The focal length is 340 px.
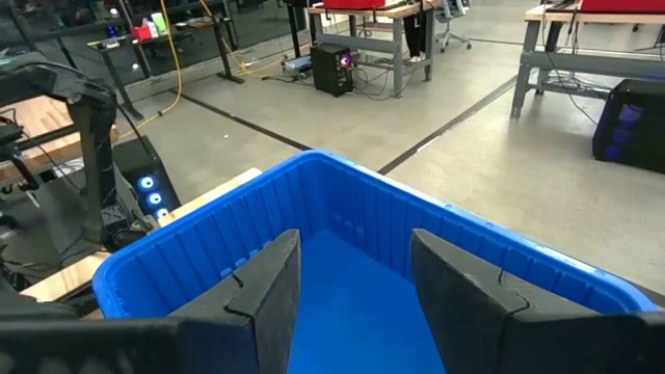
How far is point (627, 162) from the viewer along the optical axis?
214.8cm

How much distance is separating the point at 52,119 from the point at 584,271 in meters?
2.02

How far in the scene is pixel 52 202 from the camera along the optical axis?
231.8 centimetres

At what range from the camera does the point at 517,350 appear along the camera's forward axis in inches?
2.28

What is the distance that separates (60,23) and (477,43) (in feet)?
17.07

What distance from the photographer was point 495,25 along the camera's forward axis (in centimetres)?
537.1

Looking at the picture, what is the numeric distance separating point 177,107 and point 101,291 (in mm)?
4054

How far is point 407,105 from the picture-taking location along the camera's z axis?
3.35 m

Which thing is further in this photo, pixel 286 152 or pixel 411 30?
pixel 411 30

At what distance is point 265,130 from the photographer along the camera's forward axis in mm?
3259

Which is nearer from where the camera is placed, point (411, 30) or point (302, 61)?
point (411, 30)

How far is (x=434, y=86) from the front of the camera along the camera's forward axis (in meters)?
3.64

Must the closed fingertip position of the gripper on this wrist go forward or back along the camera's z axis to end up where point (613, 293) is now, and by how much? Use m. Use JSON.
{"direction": "forward", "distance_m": 0.253}

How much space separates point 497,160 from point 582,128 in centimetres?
83.4

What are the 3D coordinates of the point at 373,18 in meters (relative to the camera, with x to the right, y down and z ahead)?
(0.441, -1.692, 3.439)

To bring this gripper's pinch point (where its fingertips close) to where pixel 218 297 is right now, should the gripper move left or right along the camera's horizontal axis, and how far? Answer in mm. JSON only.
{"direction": "left", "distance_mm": 31}

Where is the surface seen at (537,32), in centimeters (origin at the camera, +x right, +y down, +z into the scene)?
(155.3, -113.2, 250.7)

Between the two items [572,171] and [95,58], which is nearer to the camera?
[572,171]

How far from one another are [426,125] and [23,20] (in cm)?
319.5

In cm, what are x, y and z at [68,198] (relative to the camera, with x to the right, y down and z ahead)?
(-182.1, 10.5, 232.4)

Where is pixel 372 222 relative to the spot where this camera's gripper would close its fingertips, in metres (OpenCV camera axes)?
(0.069, 0.055, 0.532)

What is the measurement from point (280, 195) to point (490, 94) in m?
3.30

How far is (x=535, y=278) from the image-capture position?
1.419 feet

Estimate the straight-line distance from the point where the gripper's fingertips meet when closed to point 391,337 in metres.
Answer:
0.51

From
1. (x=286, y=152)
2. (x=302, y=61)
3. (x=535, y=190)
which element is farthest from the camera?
(x=302, y=61)

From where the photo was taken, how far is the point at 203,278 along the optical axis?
0.60 meters

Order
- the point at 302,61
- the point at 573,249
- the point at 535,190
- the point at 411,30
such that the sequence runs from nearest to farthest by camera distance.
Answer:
the point at 573,249
the point at 535,190
the point at 411,30
the point at 302,61
